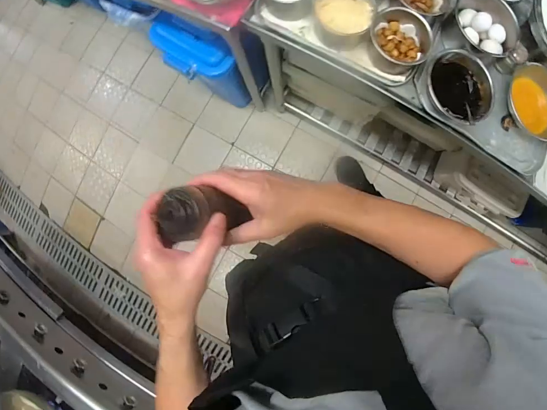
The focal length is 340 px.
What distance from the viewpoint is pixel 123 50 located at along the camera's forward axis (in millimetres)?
1660

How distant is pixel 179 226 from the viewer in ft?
1.18

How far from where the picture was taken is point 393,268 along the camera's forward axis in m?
0.39

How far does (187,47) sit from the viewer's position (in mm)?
932

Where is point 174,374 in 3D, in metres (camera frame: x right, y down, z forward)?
(-0.119, 0.207, 0.365)

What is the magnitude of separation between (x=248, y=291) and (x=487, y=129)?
1.917 feet

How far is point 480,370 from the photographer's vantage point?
166mm

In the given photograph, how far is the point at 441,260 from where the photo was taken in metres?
0.36

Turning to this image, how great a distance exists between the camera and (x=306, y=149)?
5.125 feet

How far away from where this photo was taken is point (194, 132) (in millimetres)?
1566

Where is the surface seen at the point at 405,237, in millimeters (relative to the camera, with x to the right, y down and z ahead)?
(150, 40, 369)

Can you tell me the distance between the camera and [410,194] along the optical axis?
5.113 ft

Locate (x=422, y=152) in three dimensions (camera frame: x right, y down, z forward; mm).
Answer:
(639, -216, 1355)
